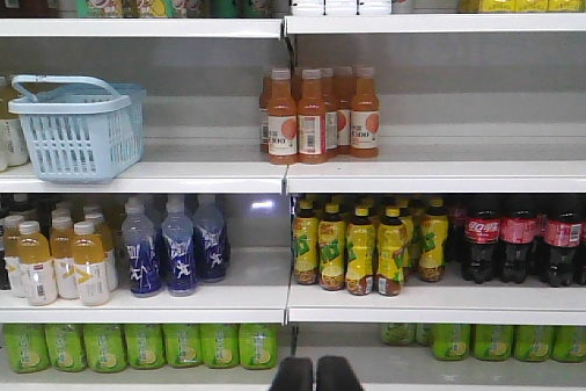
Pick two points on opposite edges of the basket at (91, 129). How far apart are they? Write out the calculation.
Physical size ≈ 23.5 cm
Edge pixels: (22, 128), (142, 131)
Size in pixels = √((142 − 22)² + (131 − 128)²) = 120 px
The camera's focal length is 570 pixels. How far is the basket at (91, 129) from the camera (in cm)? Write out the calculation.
Depth = focal length × physical size / size in pixels = 570 × 23.5 / 120 = 111.6 cm
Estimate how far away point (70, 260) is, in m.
1.222
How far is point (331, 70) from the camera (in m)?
1.250
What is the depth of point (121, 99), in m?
1.124
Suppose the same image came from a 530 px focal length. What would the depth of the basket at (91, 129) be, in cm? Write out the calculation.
Depth = focal length × physical size / size in pixels = 530 × 23.5 / 120 = 103.8 cm
